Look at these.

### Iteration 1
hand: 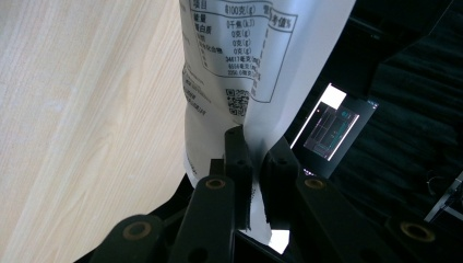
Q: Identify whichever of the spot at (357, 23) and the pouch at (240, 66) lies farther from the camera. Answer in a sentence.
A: The spot at (357, 23) is further away.
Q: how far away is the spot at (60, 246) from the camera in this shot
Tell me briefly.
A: Approximately 0.296 m.
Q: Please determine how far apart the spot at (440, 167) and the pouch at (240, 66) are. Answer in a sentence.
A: They're about 2.286 m apart.
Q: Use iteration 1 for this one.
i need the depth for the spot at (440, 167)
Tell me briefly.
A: Maybe 1.750 m.

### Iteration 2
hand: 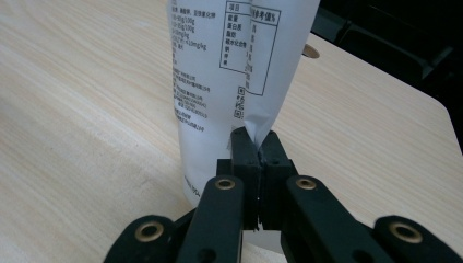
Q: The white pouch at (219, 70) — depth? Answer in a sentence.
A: The camera is 0.097 m from the white pouch at (219, 70).
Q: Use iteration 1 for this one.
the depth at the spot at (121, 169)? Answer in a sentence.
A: Its depth is about 0.328 m.

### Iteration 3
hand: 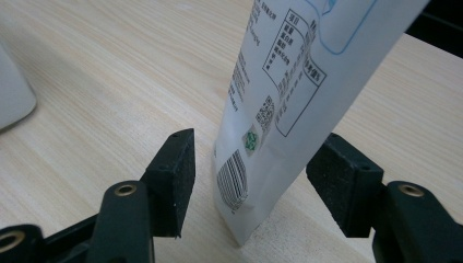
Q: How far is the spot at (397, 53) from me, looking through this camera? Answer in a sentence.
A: I'd say 0.346 m.
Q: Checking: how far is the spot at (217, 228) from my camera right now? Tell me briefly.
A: Depth: 0.144 m.
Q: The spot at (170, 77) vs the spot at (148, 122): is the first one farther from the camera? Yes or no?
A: Yes

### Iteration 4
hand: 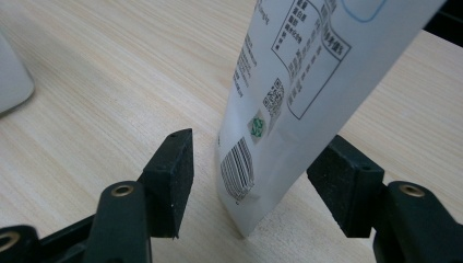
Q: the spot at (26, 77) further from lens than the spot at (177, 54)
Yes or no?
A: No
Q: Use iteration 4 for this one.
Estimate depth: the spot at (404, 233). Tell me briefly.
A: Close to 0.054 m.
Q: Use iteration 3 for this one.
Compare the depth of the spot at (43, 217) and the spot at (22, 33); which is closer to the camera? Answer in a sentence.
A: The spot at (43, 217) is in front.
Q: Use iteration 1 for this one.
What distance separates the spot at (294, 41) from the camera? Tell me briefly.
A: Roughly 0.069 m.
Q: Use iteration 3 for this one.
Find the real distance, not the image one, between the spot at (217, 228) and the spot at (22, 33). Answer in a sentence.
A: The distance is about 0.251 m.
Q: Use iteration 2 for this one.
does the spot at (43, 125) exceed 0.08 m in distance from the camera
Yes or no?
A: Yes
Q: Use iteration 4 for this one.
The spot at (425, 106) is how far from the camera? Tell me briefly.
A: Looks like 0.250 m.
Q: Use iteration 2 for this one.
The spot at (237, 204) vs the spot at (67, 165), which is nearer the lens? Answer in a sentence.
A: The spot at (237, 204) is closest.
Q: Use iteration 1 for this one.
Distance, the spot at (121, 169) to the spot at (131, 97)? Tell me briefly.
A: Around 0.117 m, point to point.
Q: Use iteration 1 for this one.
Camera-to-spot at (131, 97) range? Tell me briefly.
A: Depth: 0.266 m.
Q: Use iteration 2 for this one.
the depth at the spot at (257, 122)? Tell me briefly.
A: About 0.092 m from the camera.
